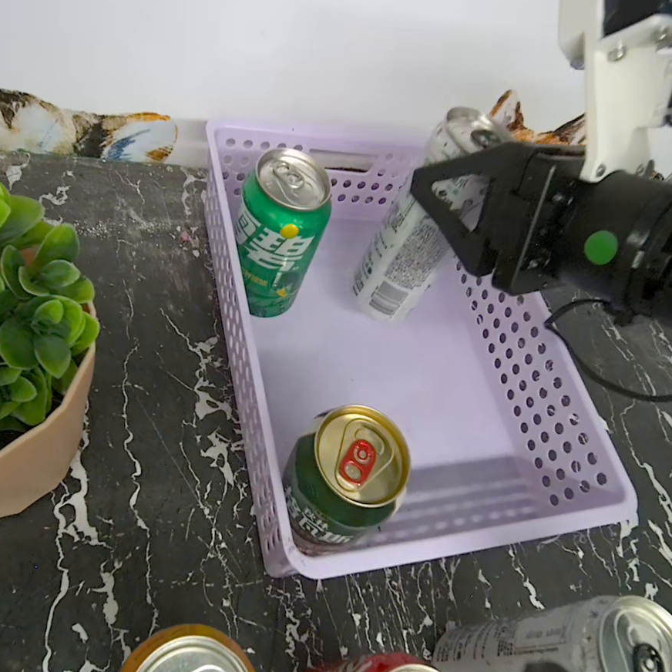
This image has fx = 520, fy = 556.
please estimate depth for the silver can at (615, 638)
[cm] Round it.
23

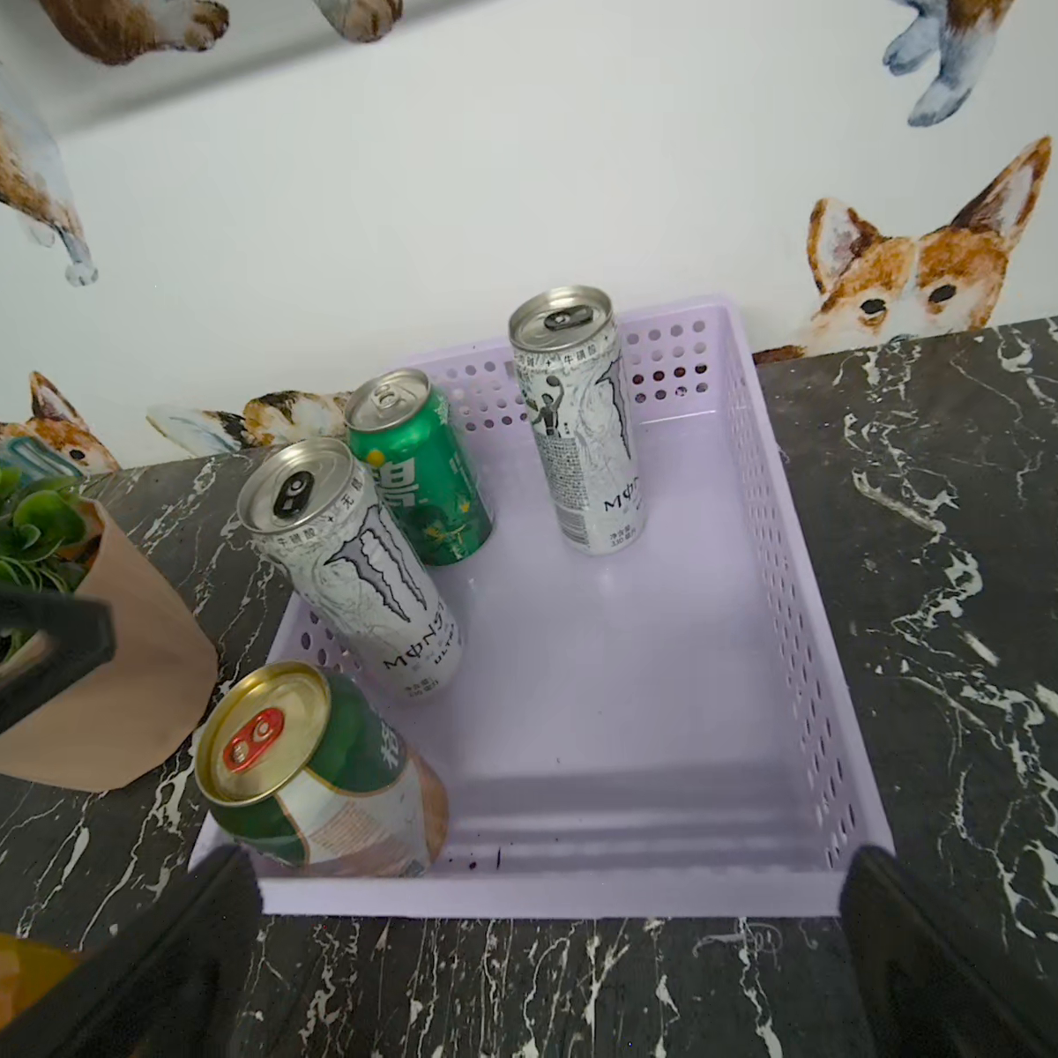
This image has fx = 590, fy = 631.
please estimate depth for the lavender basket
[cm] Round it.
29

